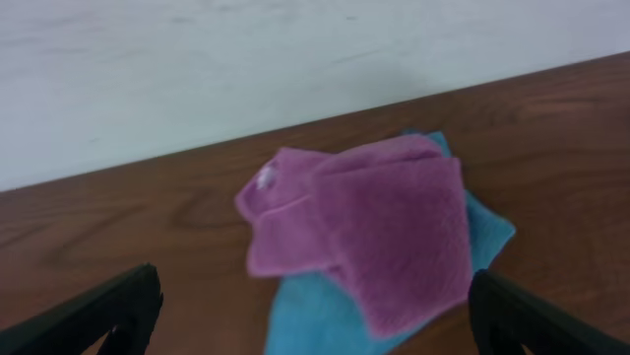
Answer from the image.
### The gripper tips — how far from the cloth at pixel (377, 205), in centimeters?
Close to 16.7 cm.

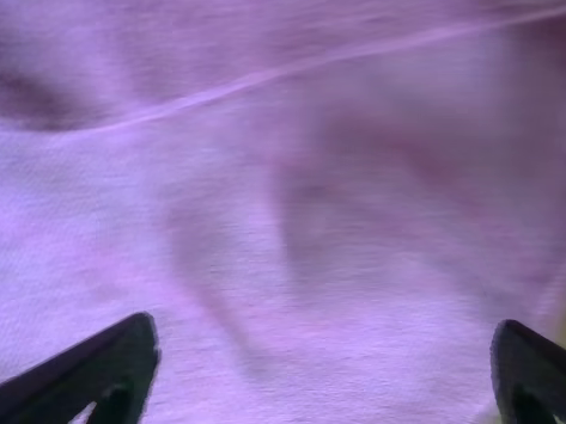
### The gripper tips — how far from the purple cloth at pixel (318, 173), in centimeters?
Close to 7.9 cm.

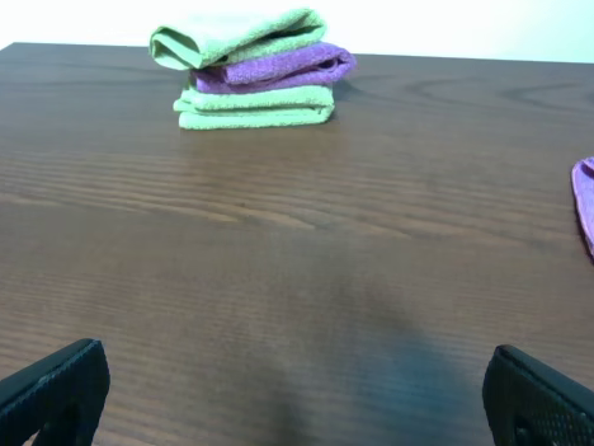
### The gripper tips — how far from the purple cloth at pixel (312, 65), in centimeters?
Close to 37.0 cm.

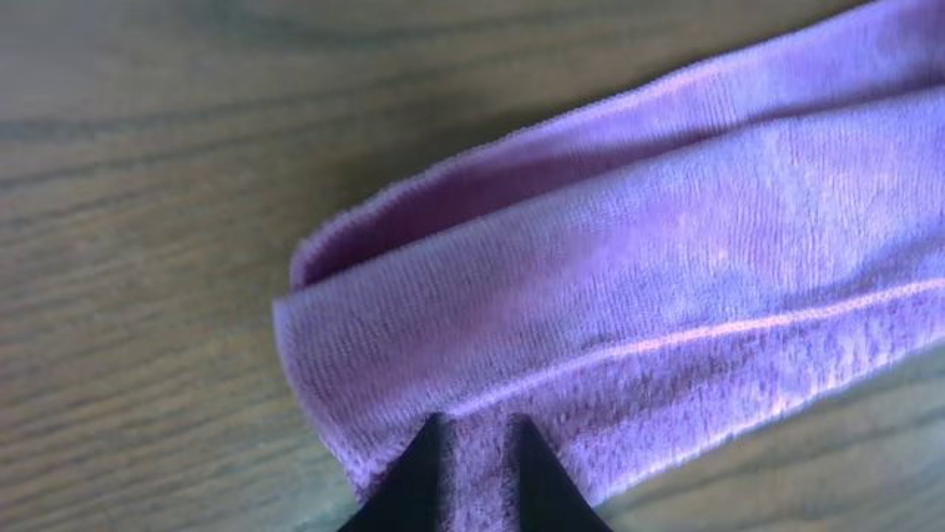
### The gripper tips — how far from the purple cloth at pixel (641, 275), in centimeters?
Close to 9.0 cm.

